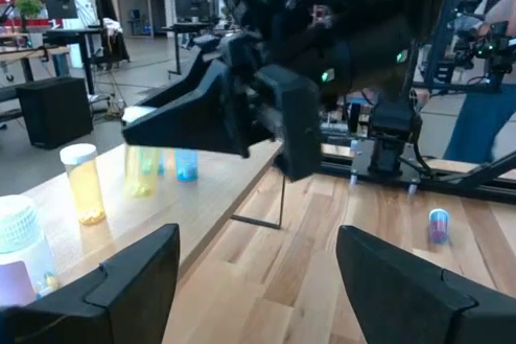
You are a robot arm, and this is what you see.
- What's the physical length of the pale yellow bottle at 77,155? Tell me briefly.
- close to 2.6 in
- Which is farther away in this picture, the pale yellow bottle at 77,155 or the blue bottle at 184,168? Tell me briefly.
- Probably the blue bottle.
